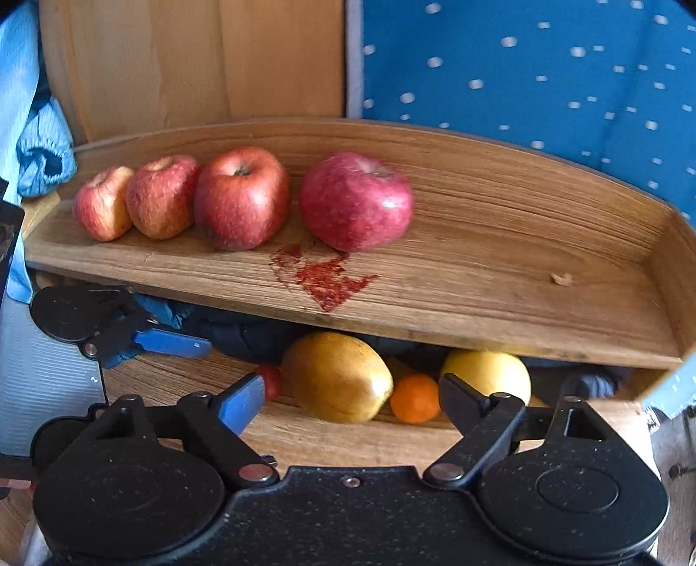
<question>Camera-to-curved wooden shelf at (479, 279) range?</question>
<answer>Somewhere near 0.198 meters.</answer>
<question>So how far away from us is the wooden wall at (196, 61) in this picture?</question>
<answer>The camera is 0.184 meters from the wooden wall at (196, 61).</answer>
<question>How far does the camera sit from the red stain at (324, 279)?</question>
<answer>0.197 meters or so.</answer>
<question>Find the real distance, not the image one, between the wooden wall at (196, 61) and the red stain at (324, 279).</question>
<answer>I'd say 0.207 meters.</answer>
<question>What's the length of the vector from the blue dotted panel at (544, 70) to the yellow-orange mango at (336, 377)?</question>
<answer>Approximately 0.233 meters.</answer>
<question>What's the spatial distance between the point at (591, 279) and the curved wooden shelf at (479, 279)?</question>
<answer>approx 0.101 meters</answer>
<question>Estimate the real-world distance between the lemon at (487, 370) and the point at (385, 119).</question>
<answer>I get 0.177 meters.</answer>
